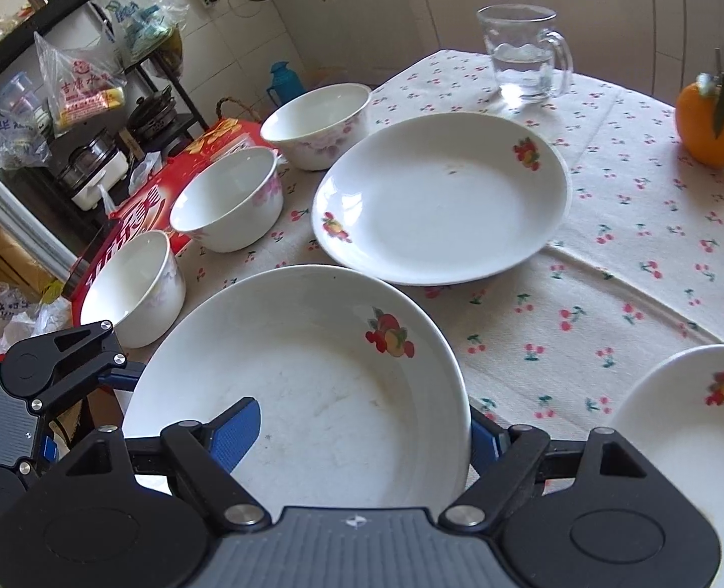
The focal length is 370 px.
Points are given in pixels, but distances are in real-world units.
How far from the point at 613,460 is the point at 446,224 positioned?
0.682 feet

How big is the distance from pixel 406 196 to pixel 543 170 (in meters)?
0.108

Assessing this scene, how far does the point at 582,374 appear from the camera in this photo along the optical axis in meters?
0.171

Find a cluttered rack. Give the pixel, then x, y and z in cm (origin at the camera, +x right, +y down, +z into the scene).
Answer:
(82, 100), at (-83.8, -60.9, 78.5)

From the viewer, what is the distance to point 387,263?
0.252 m

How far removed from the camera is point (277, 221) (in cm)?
32.5

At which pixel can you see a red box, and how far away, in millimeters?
[138, 211], 532 millimeters

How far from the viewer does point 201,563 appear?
0.134ft

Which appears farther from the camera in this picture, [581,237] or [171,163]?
[171,163]

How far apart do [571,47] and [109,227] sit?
1204mm

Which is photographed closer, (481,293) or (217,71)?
(481,293)

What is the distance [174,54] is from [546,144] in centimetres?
126.6

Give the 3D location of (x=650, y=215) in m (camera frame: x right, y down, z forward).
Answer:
(0.210, -0.062, 0.209)

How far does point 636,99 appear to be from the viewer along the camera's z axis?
0.939 feet

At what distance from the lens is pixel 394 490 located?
0.411 feet

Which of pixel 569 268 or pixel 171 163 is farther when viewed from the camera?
pixel 171 163

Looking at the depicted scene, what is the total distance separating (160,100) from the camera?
3.683ft

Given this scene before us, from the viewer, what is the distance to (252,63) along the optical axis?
1457 millimetres

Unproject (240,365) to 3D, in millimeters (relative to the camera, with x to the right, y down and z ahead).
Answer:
(-61, 36, 180)
